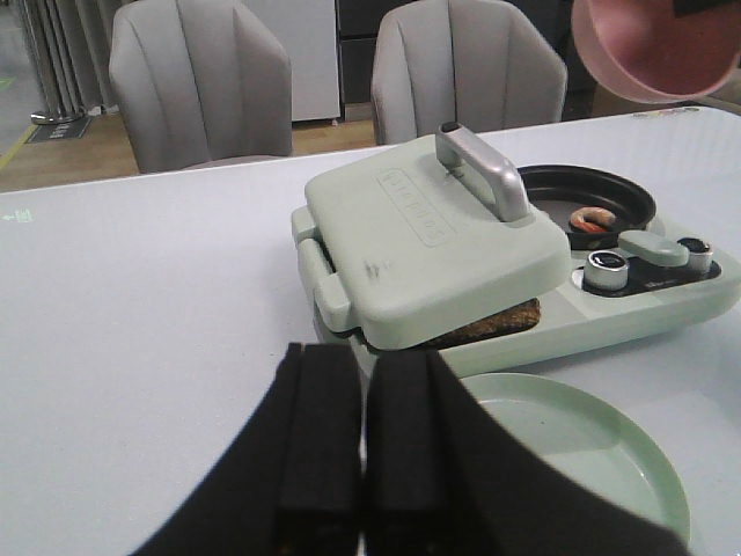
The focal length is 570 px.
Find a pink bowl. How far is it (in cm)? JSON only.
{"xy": [646, 55], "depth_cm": 45.1}
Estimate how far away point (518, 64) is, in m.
1.382
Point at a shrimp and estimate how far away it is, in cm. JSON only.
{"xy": [591, 219], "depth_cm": 57.4}
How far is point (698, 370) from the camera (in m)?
0.471
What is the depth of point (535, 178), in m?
0.643
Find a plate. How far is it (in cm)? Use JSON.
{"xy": [577, 433], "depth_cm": 41.0}
